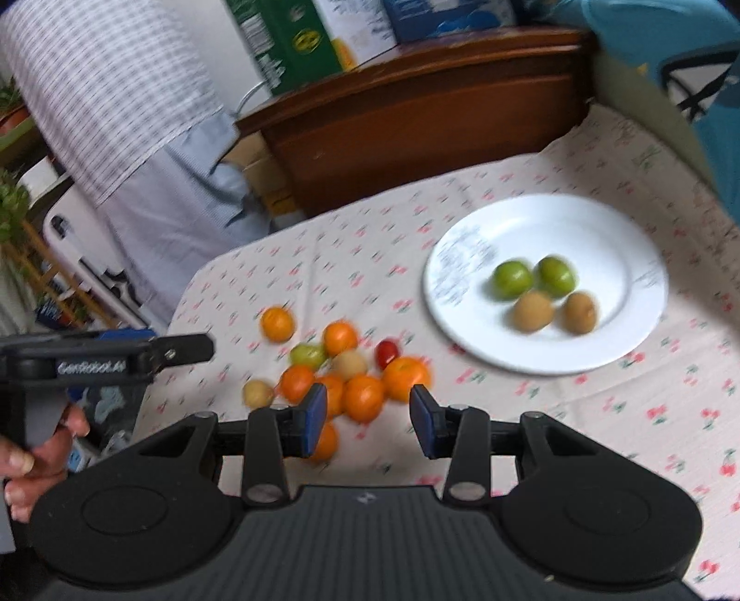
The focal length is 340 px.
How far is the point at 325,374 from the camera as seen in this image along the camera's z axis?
0.276m

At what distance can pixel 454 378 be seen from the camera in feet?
0.764

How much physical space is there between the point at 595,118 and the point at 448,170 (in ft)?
0.721

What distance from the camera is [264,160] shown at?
0.596 meters

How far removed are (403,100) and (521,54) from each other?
16.2 cm

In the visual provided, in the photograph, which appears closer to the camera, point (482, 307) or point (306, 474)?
point (306, 474)

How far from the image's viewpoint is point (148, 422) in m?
0.311

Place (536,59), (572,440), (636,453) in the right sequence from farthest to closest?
(536,59)
(636,453)
(572,440)

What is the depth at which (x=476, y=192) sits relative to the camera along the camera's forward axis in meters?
0.369

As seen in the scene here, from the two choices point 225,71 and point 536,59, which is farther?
point 225,71

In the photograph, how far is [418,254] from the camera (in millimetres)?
335

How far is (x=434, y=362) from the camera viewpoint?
0.249 metres

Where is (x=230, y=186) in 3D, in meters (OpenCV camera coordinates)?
(-0.275, -0.251, 0.625)

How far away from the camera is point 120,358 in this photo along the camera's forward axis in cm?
13.7

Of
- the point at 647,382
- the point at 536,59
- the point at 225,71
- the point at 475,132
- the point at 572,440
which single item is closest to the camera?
the point at 572,440

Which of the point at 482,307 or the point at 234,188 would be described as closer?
the point at 482,307

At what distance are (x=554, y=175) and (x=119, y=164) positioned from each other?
28.99 inches

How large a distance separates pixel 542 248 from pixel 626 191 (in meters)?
0.125

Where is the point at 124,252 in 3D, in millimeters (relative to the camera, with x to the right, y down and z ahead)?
(-553, -134, 637)

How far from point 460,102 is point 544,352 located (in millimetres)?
326

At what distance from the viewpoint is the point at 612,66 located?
0.234 m

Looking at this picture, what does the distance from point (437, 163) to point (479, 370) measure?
32.0 cm

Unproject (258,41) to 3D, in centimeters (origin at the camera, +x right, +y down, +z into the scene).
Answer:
(-13.6, -34.1, 32.2)
